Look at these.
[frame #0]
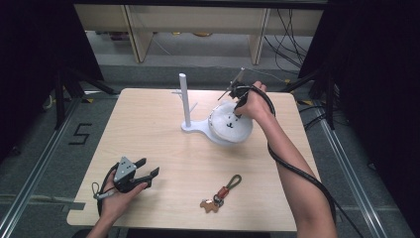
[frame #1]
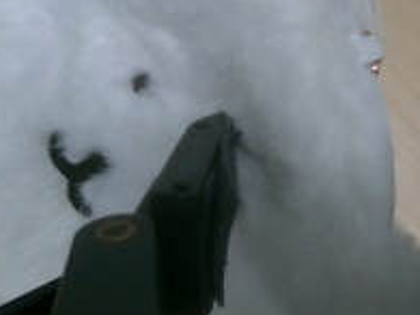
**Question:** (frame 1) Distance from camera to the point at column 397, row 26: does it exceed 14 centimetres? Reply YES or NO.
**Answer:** YES

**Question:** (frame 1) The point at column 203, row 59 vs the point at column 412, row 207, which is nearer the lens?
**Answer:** point at column 203, row 59

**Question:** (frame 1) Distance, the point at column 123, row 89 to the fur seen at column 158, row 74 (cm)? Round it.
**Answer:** 1

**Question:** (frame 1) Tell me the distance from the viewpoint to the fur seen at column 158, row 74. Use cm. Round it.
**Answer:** 11

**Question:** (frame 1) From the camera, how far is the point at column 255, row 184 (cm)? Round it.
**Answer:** 8

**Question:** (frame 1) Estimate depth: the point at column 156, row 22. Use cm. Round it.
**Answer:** 10

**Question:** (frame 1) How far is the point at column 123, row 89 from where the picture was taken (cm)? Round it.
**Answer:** 11

